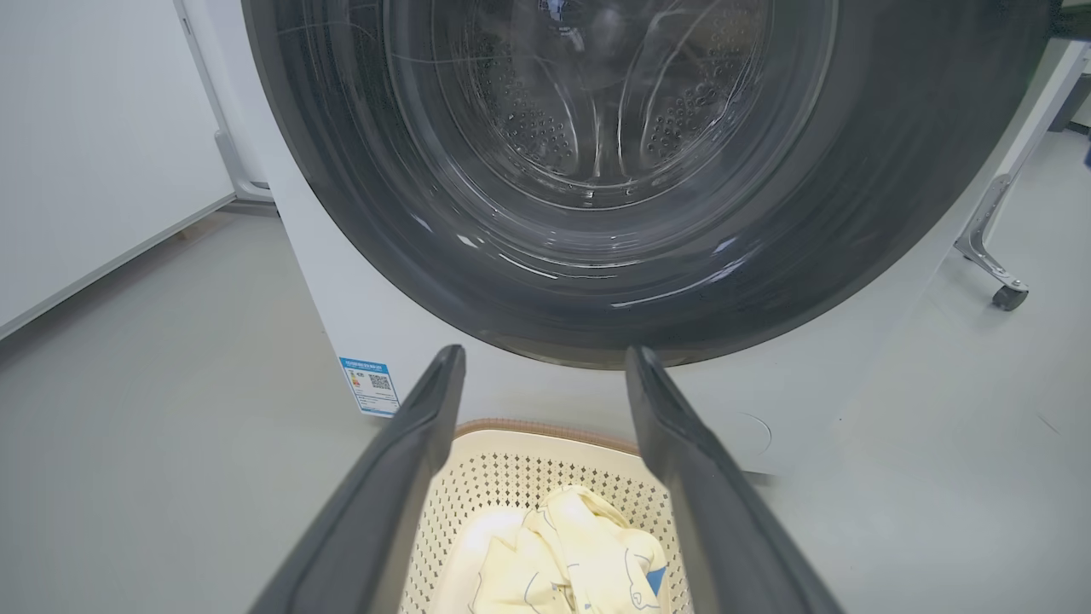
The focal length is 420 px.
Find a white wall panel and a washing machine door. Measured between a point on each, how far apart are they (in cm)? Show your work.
White wall panel: at (86, 128), depth ≈ 74.7 cm
Washing machine door: at (341, 214), depth ≈ 35.3 cm
Gap in the image plane ≈ 73.7 cm
Depth gap = 74.7 - 35.3 = 39.4 cm
Distance = √(gap in the image plane² + depth gap²) = √(73.7² + 39.4²) = 83.6 cm
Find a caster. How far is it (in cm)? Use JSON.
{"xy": [1010, 297], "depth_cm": 82.0}
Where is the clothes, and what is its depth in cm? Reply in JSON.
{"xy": [562, 554], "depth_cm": 36.6}
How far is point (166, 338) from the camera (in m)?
0.76
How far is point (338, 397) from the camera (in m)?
0.65
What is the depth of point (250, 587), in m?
0.44
